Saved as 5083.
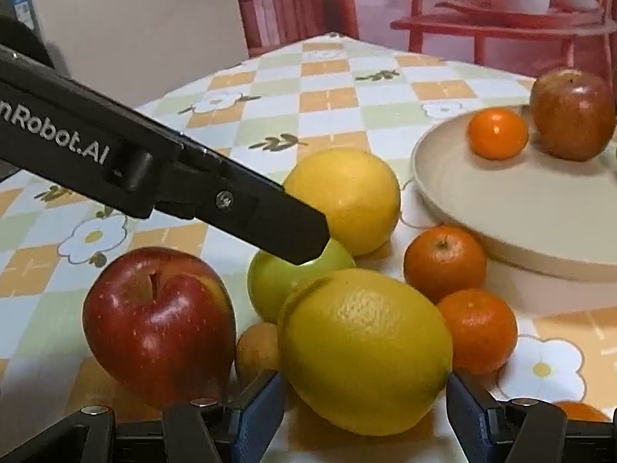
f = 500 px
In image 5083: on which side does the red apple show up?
left
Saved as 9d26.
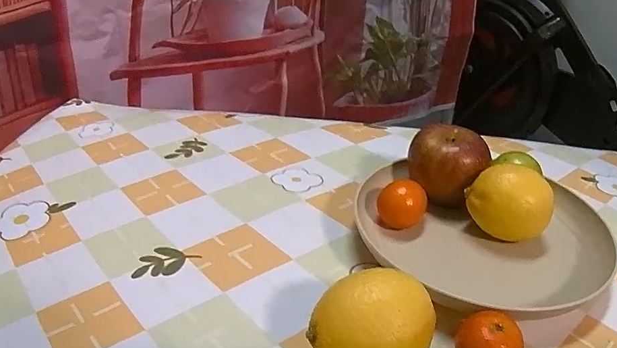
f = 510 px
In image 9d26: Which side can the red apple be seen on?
right
